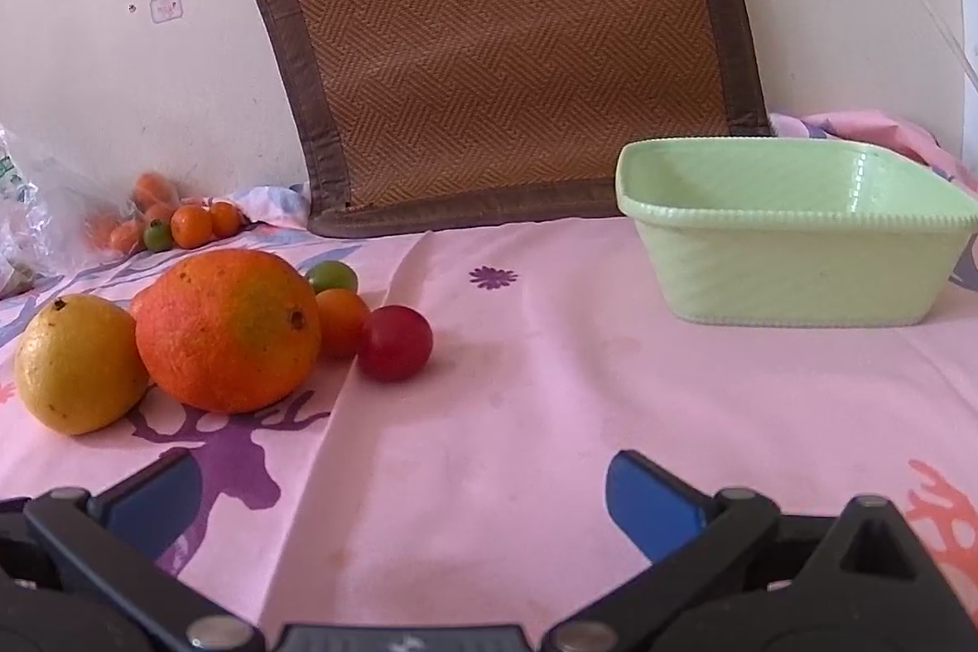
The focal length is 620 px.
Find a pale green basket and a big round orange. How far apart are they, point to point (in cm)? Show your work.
Pale green basket: at (772, 232), depth ≈ 20.2 cm
Big round orange: at (229, 321), depth ≈ 21.0 cm
Offset across the image ≈ 20.3 cm
Depth offset = 21.0 − 20.2 = 0.8 cm
Straight-line distance = √(offset across the image² + depth offset²) = √(20.3² + 0.8²) = 20.3 cm
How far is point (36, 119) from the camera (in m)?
0.576
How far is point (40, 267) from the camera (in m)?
0.482
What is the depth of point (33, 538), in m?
0.075
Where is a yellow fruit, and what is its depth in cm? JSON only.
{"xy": [82, 374], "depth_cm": 22.9}
